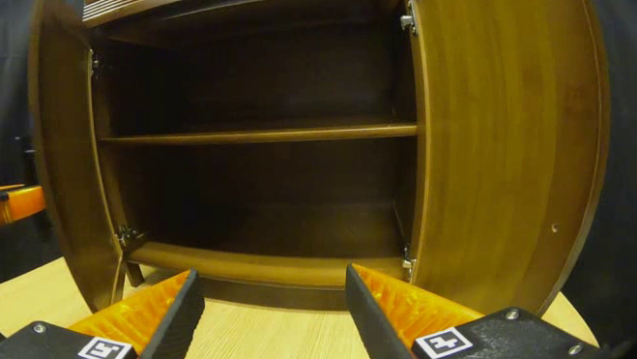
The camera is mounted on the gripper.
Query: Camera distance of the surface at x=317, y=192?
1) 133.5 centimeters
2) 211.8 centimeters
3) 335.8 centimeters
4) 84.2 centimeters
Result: 4
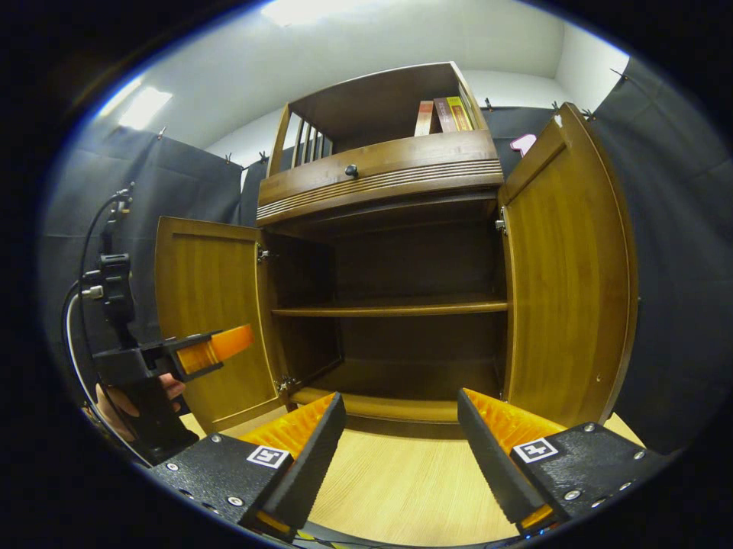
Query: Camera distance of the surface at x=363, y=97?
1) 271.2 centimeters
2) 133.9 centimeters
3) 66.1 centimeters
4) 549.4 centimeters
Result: 3
